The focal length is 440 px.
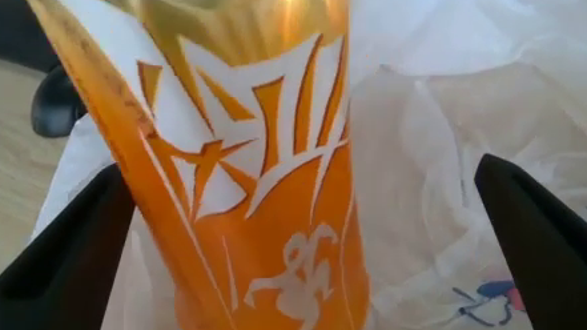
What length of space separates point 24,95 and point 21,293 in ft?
0.973

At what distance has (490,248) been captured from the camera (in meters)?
0.163

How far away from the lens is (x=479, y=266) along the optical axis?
0.518 ft

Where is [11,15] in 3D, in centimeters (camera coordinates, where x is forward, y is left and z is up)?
(41.4, 27.2, 14.4)

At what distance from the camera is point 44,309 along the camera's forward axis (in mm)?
71

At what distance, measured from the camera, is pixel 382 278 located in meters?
0.159

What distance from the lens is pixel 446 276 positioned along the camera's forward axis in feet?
0.510

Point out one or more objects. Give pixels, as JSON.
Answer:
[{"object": "bag", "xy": [479, 108]}, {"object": "bottle", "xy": [241, 202]}]

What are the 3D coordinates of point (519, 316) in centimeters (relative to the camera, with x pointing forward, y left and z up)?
(14.5, -7.6, -5.1)

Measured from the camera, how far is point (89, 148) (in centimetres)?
24.8

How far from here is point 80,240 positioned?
8.8cm

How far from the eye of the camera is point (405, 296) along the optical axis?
15.0 cm

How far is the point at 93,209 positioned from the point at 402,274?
110mm
